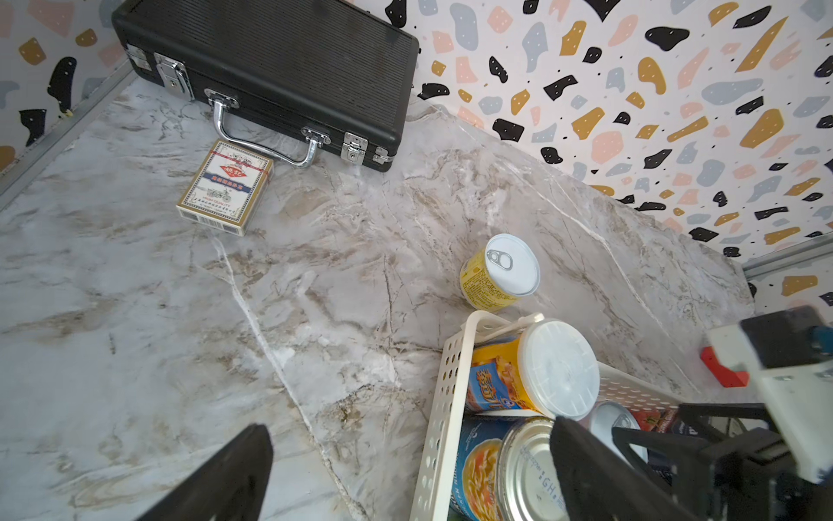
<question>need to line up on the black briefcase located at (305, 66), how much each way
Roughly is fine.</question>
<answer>12cm to the left and 13cm up</answer>
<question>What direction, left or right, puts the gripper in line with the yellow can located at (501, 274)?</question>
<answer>right</answer>
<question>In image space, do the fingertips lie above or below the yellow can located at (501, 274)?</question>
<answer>below</answer>
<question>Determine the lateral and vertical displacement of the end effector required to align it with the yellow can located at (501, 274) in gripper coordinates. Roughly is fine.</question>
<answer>10cm to the right and 6cm down</answer>
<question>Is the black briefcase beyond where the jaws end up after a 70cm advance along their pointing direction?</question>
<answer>no</answer>
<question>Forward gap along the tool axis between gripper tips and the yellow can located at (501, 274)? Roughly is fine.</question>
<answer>approximately 23cm</answer>
